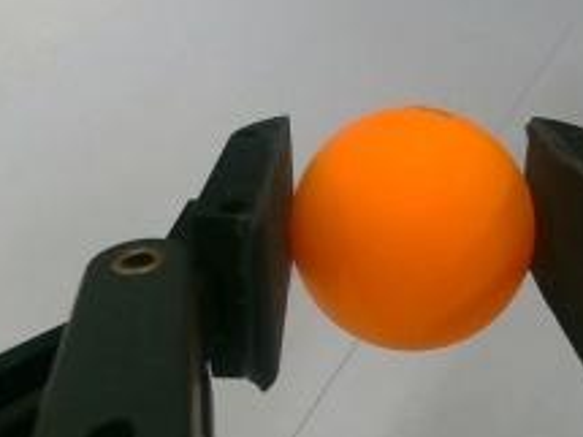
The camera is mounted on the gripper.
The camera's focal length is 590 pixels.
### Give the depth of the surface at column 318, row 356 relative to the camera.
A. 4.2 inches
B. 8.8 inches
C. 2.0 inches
B

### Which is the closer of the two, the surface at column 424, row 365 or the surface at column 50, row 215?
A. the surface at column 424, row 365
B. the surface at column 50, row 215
A

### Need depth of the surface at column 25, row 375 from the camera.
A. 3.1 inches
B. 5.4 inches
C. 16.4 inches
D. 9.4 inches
A

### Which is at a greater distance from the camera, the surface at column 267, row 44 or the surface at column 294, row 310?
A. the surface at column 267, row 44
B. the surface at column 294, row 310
A

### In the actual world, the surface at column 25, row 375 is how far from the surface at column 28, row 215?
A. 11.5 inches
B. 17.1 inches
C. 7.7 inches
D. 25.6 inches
C

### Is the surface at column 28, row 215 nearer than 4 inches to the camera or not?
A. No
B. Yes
A

